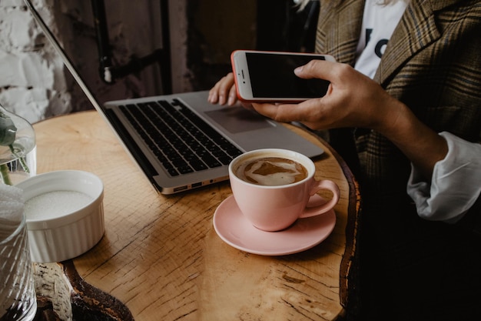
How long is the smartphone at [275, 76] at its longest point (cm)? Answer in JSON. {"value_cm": 14.0}
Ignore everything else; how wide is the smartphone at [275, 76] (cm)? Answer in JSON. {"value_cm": 7.2}
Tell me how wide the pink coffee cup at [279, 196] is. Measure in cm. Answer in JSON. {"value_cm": 10.9}
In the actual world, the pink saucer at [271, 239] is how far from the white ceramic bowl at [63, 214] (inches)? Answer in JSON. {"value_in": 8.2}
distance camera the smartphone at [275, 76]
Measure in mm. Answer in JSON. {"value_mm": 724}
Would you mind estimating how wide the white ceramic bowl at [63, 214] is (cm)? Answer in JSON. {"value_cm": 9.2}
